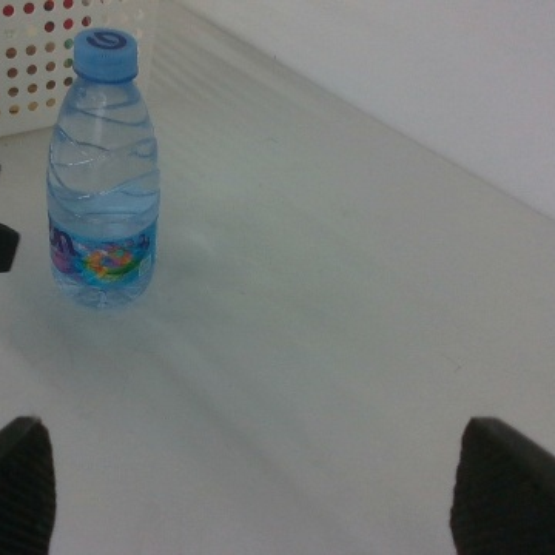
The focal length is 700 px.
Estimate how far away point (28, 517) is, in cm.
10.4
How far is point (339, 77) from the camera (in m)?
0.699
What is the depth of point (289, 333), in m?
0.454
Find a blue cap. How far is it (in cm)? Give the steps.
Location: (107, 63)
Edges: (74, 55), (136, 55)
Apparent size = 136 - 74 = 62 px
Actual size ≈ 3.0 cm
Depth = focal length × actual size / apparent size = 700 × 3.0 / 62 = 33.9 cm
